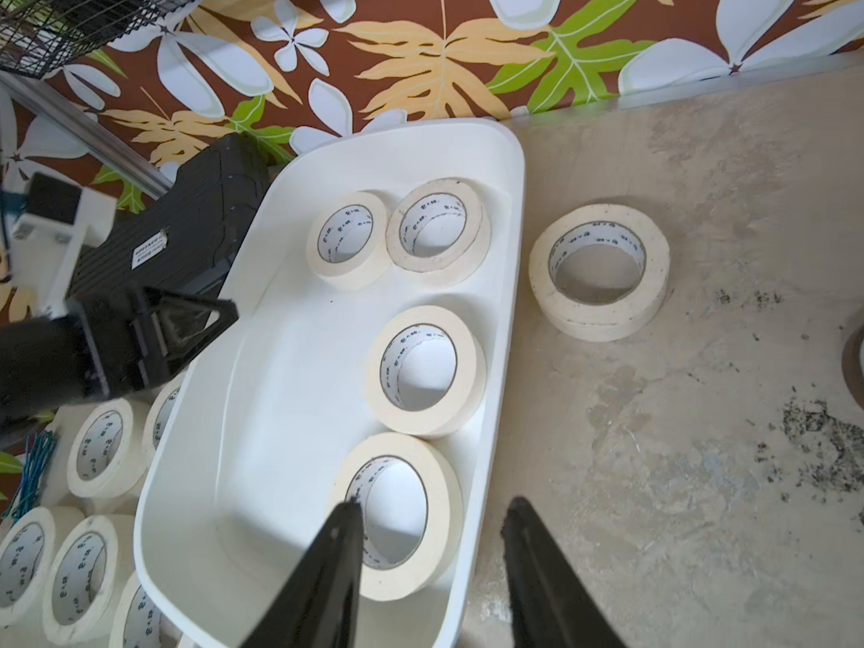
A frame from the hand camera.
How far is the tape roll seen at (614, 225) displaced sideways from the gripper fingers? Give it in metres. 0.169 m right
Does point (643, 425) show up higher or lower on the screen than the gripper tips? higher
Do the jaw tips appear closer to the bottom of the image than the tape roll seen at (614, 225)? yes
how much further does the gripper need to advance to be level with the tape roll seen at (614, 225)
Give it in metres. ~0.290 m
